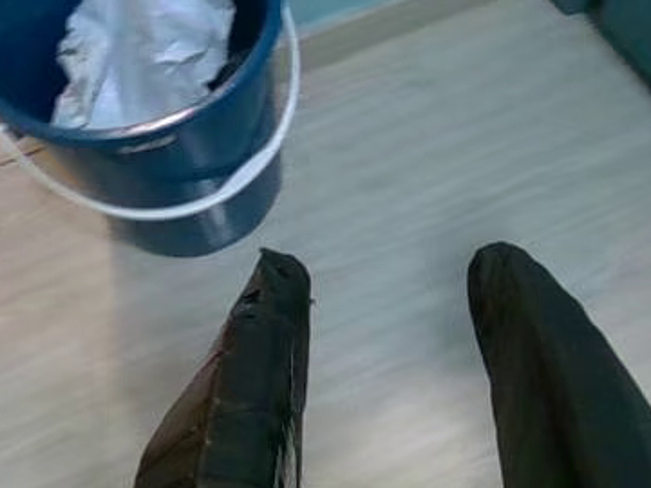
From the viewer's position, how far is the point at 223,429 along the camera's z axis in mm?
67

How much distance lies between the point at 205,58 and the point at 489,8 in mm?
454

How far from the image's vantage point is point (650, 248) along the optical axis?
843mm

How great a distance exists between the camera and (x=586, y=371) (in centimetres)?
7.4

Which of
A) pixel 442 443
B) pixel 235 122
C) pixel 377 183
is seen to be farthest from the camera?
pixel 377 183

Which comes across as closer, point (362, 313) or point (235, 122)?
point (235, 122)

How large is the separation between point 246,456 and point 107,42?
75.0 cm

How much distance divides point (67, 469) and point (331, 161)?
1.488 ft

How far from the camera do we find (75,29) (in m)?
0.75

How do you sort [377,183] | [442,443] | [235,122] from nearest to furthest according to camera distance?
[235,122] → [442,443] → [377,183]

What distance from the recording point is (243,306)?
0.290 feet

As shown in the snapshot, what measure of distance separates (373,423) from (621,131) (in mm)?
470

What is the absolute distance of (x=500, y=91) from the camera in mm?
941

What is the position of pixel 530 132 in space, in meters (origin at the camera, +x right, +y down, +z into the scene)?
(0.254, -0.136, 0.911)

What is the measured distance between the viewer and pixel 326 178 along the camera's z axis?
0.90 m

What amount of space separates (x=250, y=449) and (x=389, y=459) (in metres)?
0.72

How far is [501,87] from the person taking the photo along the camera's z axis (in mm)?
942

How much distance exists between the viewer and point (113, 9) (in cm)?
74.5

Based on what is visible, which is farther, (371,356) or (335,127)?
(335,127)

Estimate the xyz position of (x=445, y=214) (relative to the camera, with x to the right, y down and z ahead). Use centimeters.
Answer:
(14.1, -3.4, 86.8)

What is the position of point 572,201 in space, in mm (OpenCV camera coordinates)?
(289, -49, 868)

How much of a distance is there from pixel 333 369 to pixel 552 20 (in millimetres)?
559
